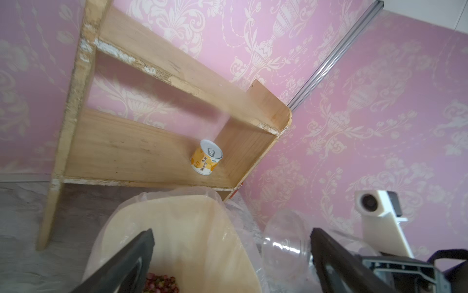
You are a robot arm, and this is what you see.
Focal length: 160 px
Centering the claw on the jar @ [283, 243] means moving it 1.8 in to the right and 2.1 in down.
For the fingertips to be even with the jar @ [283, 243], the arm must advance 1.3 in.
